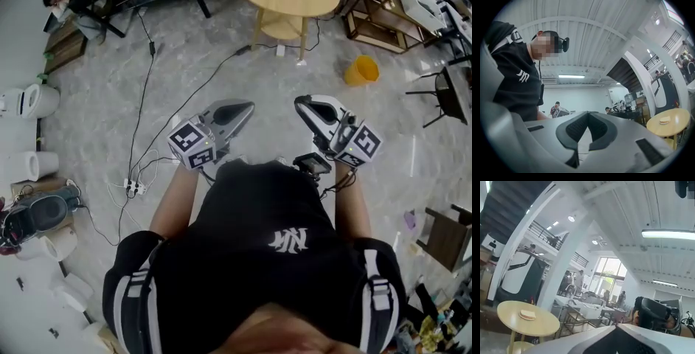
distance camera pixel (675,247)
(Unit: cm) Tell me briefly. -> Somewhere near 158 cm.
distance camera pixel (671,239)
(Unit: cm) Tell me briefly. -> Somewhere near 150 cm.
distance camera pixel (650,301)
(Unit: cm) Tell me briefly. -> Somewhere near 15 cm.
distance camera pixel (607,224)
(Unit: cm) Tell me briefly. -> Somewhere near 227 cm.
distance camera pixel (684,243)
(Unit: cm) Tell me briefly. -> Somewhere near 133 cm.
